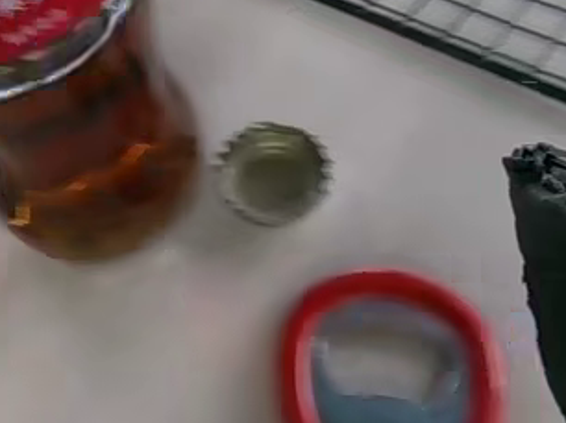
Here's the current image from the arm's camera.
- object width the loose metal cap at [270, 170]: 1 inch.
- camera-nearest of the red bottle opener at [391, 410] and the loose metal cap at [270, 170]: The red bottle opener.
